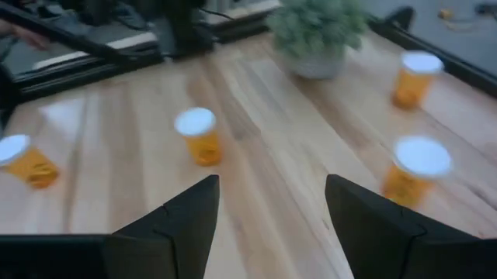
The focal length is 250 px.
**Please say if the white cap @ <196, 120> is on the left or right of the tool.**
left

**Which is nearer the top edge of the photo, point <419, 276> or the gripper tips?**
The gripper tips

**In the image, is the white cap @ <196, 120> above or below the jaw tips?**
Above

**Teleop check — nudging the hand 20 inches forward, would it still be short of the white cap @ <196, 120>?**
Nope

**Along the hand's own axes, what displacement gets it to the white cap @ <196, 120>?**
2.9 inches left / 1.0 inches down / 7.5 inches forward

